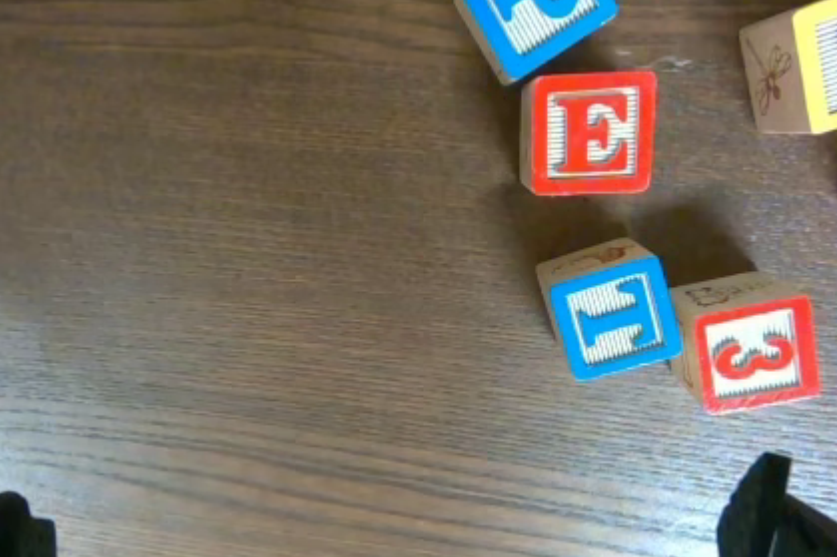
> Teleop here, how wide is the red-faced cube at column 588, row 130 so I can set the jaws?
roughly 3.3 cm
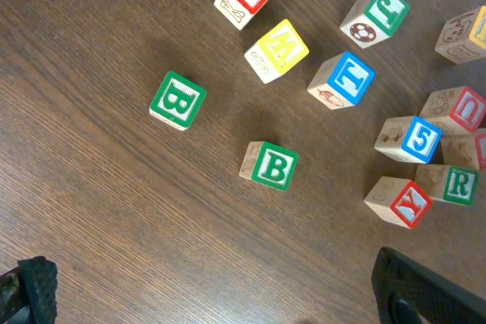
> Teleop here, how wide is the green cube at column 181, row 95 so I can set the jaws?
roughly 3.0 cm
